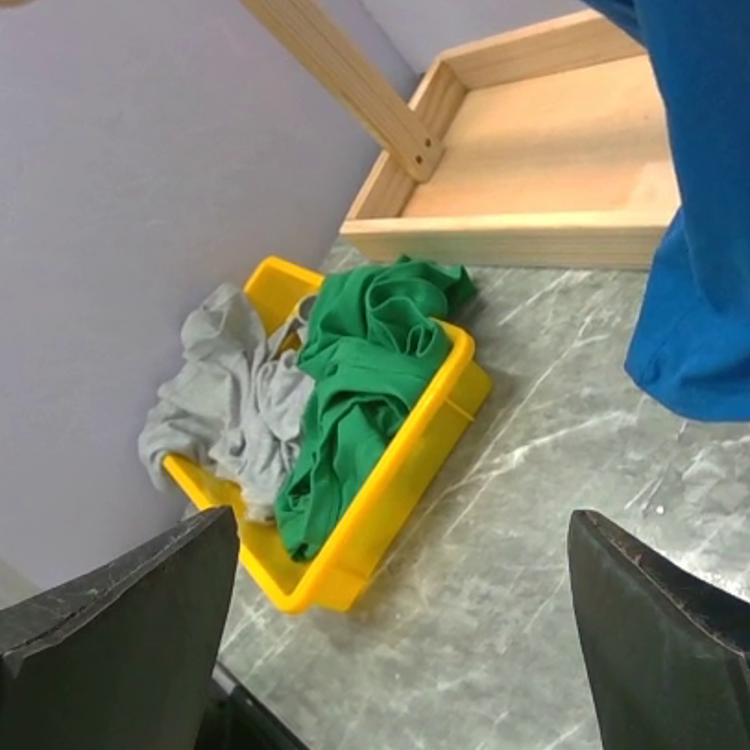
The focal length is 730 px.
[INFO] the yellow tray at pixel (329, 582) left-right relation to gripper: left
[INFO] gripper approach offset of the yellow tray (inches): 7.2
